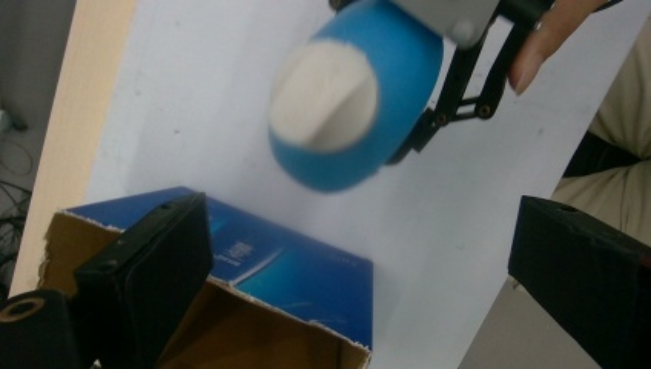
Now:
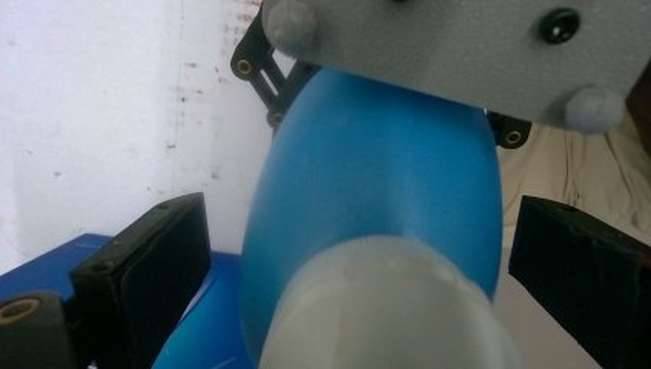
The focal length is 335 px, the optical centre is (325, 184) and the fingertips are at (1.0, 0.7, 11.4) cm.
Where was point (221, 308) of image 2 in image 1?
[292, 267]
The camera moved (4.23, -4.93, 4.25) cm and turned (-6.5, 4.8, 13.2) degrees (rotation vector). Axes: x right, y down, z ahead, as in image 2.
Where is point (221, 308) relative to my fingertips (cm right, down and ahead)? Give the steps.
In image 1: (292, 267)
Lens distortion: small
Corrected for the turn = (292, 267) rotated by (6.5, -4.8, -13.2) degrees = (280, 237)
Disparity in y = 237 − 308 = -71 px
Pixels from centre = 237 − 184 = 53 px
Depth = (focal length × move down − pixels from centre × move ahead) ÷ disparity = (335 × (-4.93) − 53 × 4.25) ÷ (-71) = (-1651.55 − 225.25) ÷ (-71) = -1876.8 ÷ (-71) = 26.4 cm
Right of the camera = (x − centre x) × depth ÷ focal length = (221 − 325) × 26.4 ÷ 335 = -8.2 cm
Down from the camera = (y − centre y) × depth ÷ focal length = (308 − 184) × 26.4 ÷ 335 = 9.8 cm
From the fingertips = (right, down, depth) − fingertips = (-8.2, 9.8, 26.4) − (1.0, 0.7, 11.4) = (-9.2, 9.1, 15.0) cm
Between the fingers? no
